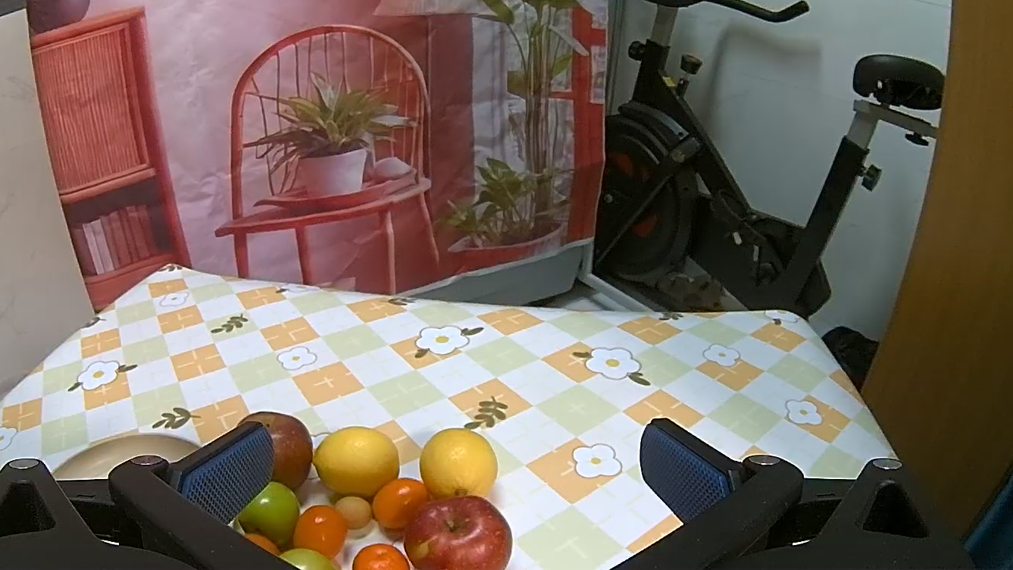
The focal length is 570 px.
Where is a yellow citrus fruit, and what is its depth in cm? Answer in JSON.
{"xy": [358, 458], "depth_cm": 39.4}
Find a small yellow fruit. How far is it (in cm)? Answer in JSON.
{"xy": [459, 461], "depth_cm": 38.3}
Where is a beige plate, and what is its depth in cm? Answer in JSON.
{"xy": [93, 461], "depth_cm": 40.2}
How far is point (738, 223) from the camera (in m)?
1.089
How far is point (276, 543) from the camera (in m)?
0.350
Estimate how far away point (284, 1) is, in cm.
89.1
